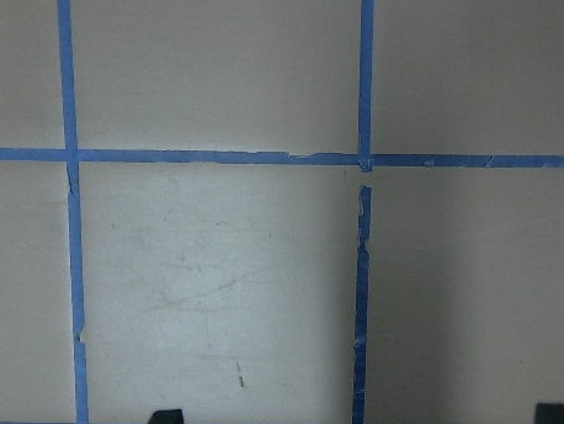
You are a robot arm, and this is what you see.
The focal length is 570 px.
How much is the distance from point 559,305 to point 469,202, in millimetres? -> Roughly 121 mm
i need the depth for point 265,295
Measure in millimetres. -> Roughly 490 mm
the depth at point 559,344, in millimetres? -> Roughly 488 mm
